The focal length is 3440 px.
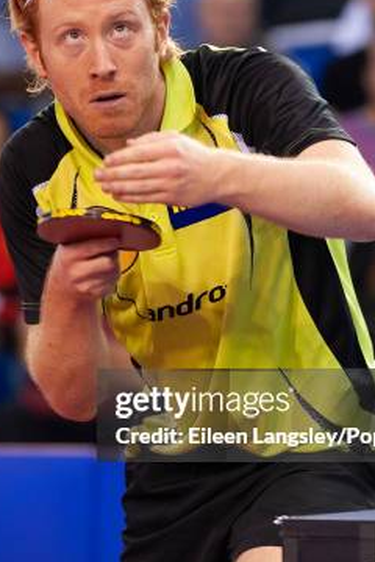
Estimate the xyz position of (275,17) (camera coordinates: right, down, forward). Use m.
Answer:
(0.41, -1.24, 16.17)

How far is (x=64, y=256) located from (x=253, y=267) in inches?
25.3

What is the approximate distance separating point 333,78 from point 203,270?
28.1 feet

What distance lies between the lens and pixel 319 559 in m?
5.10

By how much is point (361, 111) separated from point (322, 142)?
8.61m

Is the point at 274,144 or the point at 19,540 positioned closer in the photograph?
the point at 274,144

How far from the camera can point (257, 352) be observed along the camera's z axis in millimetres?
6248

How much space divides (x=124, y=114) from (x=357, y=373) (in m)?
0.64

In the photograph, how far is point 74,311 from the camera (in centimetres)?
613

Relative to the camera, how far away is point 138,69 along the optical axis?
19.4 ft

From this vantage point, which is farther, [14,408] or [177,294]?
[14,408]

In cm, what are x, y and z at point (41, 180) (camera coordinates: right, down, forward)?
(-28, -19, 648)

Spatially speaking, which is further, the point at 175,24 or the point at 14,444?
the point at 175,24

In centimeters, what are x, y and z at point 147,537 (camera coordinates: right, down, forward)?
(-8, 50, 668)

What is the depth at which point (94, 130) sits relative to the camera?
239 inches

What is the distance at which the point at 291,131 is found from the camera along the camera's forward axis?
19.5 feet

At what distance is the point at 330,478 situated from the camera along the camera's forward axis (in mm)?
6004

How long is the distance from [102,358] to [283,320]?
381 mm

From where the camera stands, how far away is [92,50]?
5.81 meters

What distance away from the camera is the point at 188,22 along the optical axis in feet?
51.6

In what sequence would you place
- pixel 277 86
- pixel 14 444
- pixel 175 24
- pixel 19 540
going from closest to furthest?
pixel 277 86 < pixel 19 540 < pixel 14 444 < pixel 175 24

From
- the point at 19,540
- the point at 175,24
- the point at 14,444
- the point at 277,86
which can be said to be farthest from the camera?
the point at 175,24

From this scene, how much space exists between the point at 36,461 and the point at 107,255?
15.1ft
